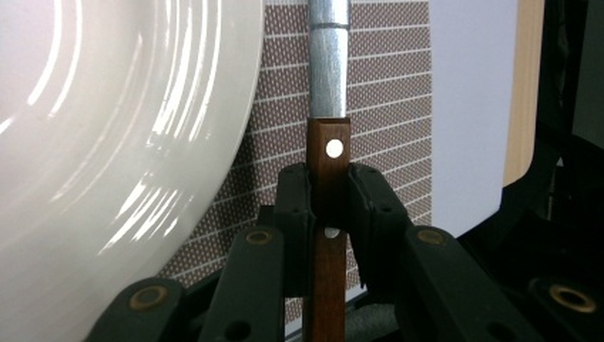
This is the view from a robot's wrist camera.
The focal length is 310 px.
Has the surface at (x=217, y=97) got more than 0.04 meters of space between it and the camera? Yes
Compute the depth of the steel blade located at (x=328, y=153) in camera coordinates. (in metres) 0.089 meters
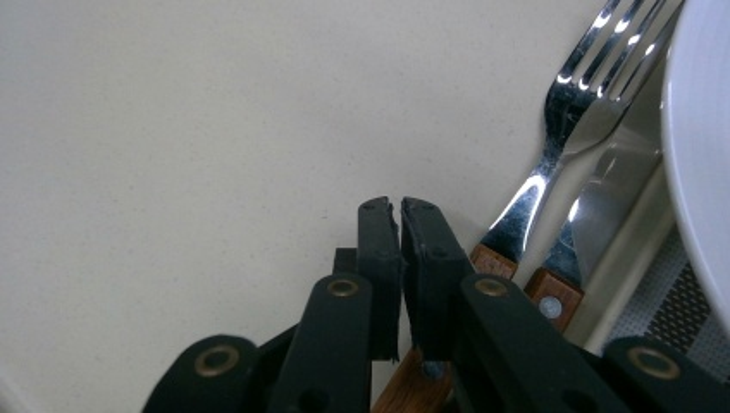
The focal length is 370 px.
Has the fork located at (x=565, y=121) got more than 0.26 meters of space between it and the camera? No
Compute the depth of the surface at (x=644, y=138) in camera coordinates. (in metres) 0.115 meters
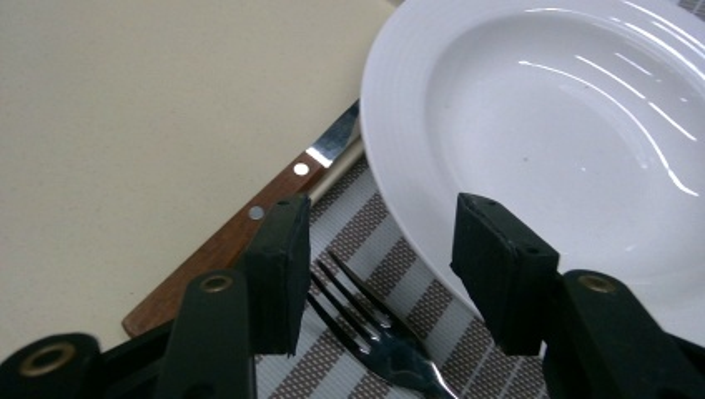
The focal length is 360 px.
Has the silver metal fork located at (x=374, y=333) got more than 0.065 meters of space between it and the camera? Yes
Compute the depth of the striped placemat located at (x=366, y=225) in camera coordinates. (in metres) 0.164 meters
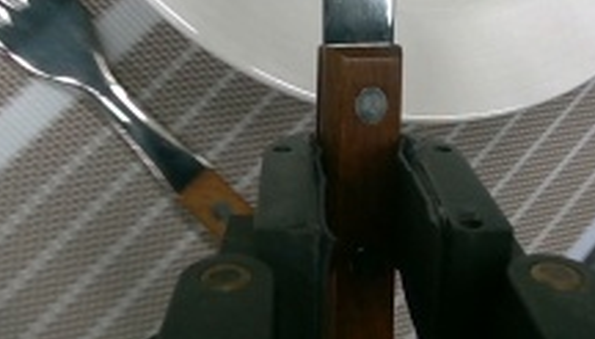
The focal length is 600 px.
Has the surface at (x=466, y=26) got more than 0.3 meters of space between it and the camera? No
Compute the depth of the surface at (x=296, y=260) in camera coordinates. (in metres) 0.073 meters
